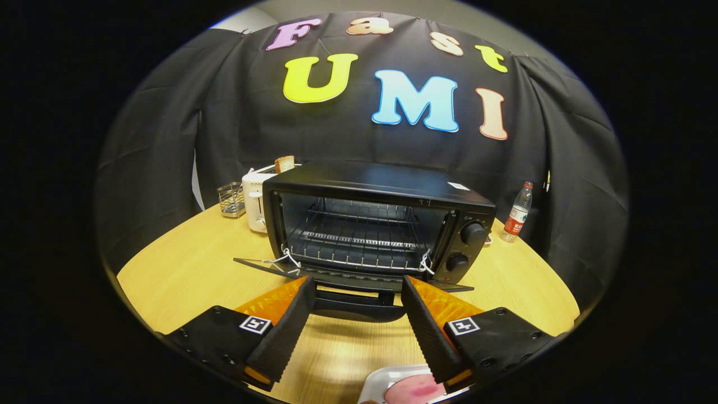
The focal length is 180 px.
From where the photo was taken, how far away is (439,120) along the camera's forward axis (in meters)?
0.62

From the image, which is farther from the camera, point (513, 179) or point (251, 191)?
point (513, 179)

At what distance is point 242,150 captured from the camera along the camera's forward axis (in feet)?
2.15

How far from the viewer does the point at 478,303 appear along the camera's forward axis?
22.9cm

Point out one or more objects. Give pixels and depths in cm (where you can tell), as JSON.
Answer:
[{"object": "white pop-up toaster", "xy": [255, 205], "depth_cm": 37.3}, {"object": "wire rack", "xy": [359, 238]}, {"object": "black toaster oven", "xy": [377, 224]}, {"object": "small wire-mesh basket", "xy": [231, 199]}, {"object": "white tray", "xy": [381, 381]}, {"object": "round light-wood counter", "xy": [185, 275]}]

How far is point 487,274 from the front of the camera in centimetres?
30.0

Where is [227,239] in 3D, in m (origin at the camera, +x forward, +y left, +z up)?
(0.354, 0.331, -0.084)

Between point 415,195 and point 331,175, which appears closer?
point 415,195

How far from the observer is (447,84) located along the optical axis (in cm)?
56.0

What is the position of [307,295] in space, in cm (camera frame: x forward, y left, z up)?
(12.0, 4.2, -7.5)

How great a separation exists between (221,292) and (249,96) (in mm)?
893

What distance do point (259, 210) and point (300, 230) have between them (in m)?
0.14

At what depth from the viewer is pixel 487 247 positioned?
397 mm

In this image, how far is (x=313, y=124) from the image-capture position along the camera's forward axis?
2.076 ft

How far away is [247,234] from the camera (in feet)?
1.26

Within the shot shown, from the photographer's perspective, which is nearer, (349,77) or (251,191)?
(251,191)

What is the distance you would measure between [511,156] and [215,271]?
45.97 inches

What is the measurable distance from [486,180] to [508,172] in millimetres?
161
